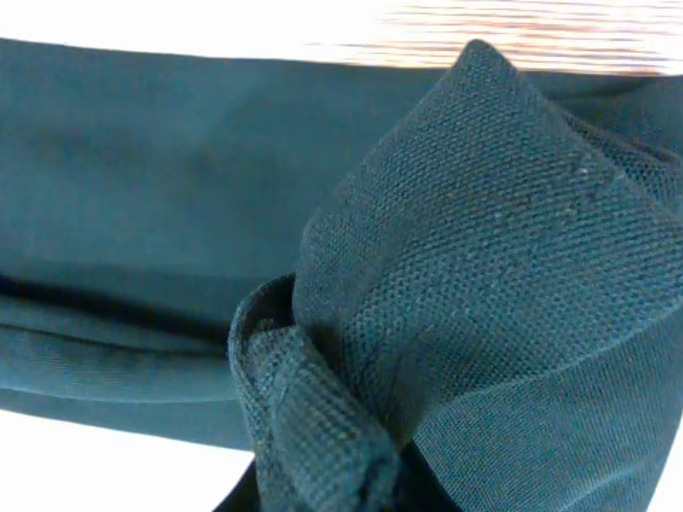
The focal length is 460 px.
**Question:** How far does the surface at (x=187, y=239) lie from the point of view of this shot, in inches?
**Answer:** Around 6.4 in.

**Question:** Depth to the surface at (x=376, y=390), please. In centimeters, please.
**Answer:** Approximately 8.3 cm.

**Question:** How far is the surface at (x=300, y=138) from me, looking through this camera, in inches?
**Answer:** 5.8 in from the camera.

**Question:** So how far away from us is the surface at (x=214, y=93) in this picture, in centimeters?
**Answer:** Roughly 14.8 cm.

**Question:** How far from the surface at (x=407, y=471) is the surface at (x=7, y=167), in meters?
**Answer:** Just about 0.177 m.

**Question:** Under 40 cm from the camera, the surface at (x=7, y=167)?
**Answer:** yes

